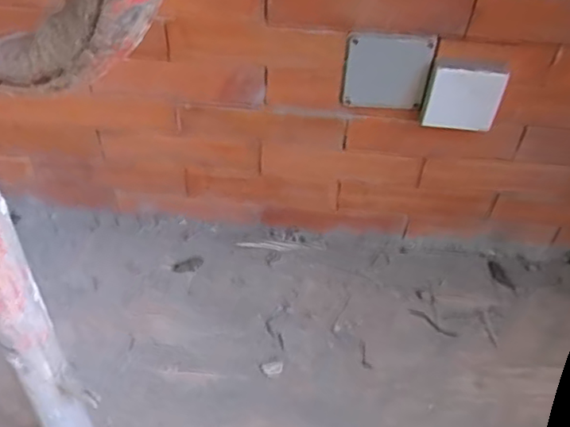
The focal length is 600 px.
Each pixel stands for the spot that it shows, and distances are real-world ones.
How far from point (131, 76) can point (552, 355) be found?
684mm

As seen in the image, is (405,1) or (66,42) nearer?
(66,42)

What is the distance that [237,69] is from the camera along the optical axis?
74.5 centimetres

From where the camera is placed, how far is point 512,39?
697 mm

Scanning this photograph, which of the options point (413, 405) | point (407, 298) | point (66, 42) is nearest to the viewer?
point (66, 42)

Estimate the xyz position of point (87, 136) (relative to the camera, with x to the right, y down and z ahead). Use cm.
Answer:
(-28.2, -11.0, 85.1)

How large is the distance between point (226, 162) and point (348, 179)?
0.589ft

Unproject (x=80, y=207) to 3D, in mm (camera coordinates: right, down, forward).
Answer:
(-332, -10, 973)

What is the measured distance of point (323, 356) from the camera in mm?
819

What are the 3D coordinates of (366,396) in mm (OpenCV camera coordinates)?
(107, 241, 787)

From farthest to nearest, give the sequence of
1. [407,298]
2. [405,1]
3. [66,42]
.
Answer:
[407,298] > [405,1] > [66,42]

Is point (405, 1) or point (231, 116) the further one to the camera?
point (231, 116)

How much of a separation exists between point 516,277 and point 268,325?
400 mm

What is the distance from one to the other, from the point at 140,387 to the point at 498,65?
2.014 ft

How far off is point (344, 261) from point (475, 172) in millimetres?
241

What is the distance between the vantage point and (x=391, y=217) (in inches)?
37.01

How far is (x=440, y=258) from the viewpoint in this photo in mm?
928

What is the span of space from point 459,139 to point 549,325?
0.314m

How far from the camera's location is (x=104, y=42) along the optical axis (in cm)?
18.7

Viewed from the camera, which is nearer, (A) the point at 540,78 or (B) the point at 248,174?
(A) the point at 540,78

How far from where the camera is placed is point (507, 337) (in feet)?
2.755

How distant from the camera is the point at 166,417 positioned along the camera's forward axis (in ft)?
2.512

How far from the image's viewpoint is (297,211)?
0.939m
